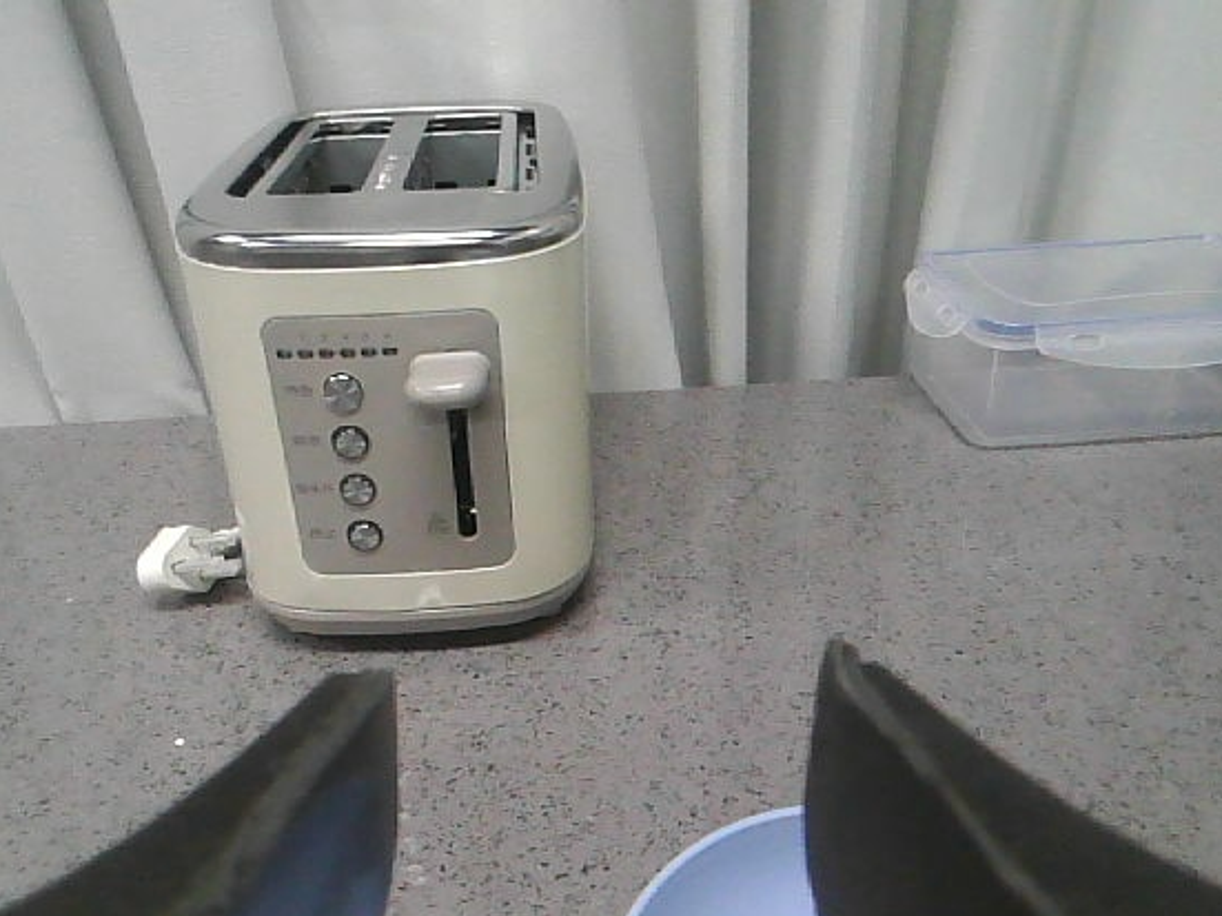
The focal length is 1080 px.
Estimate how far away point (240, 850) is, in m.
0.078
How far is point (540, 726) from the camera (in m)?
0.421
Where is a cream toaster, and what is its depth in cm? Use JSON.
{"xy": [387, 276], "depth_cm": 37.4}
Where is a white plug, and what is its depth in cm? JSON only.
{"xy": [185, 560], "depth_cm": 48.7}
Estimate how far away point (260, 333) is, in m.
0.384
